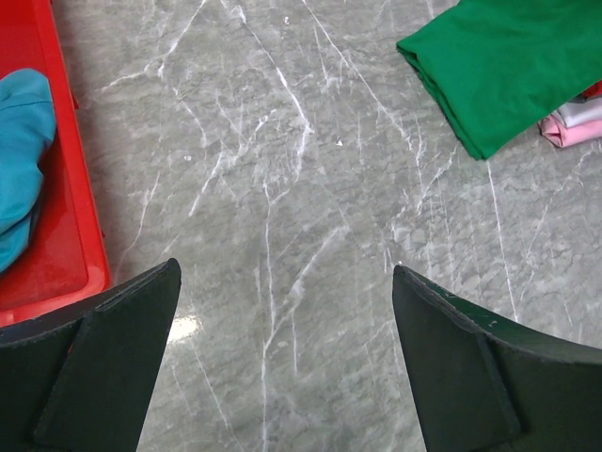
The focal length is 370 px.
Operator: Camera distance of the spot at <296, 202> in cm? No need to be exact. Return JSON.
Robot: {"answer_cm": 40}
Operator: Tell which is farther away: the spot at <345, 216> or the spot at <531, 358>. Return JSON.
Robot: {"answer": "spot at <345, 216>"}
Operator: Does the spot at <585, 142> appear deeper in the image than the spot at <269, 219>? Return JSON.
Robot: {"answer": true}
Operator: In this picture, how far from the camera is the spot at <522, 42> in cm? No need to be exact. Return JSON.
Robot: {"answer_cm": 45}
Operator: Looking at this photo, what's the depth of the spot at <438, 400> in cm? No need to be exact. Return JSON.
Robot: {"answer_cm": 10}
